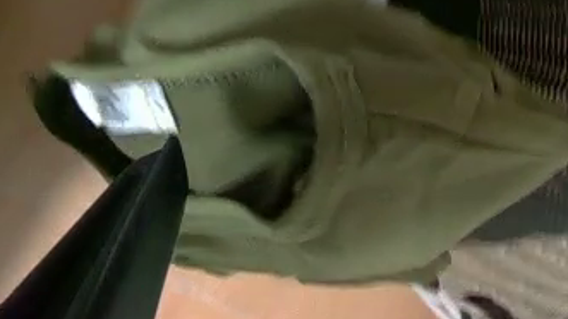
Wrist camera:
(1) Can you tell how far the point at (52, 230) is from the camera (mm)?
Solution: 641 millimeters from the camera.
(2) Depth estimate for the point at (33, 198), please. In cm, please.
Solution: About 62.4 centimeters from the camera.
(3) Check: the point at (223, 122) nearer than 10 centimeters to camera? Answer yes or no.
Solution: no
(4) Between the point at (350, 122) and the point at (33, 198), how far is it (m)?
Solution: Estimated: 0.559 meters.
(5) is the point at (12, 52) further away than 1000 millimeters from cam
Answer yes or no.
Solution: no
